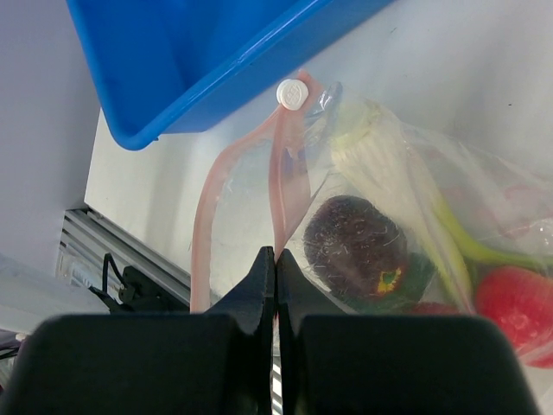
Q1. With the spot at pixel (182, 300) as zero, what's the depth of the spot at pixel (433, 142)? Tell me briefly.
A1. Close to -19.2cm.

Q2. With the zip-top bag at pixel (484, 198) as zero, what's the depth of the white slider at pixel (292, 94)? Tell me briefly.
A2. Close to -13.9cm.

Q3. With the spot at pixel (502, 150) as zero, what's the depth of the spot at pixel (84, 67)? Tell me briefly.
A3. Close to 27.8cm.

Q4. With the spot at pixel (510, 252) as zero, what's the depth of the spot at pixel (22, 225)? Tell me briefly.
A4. Close to 32.3cm.

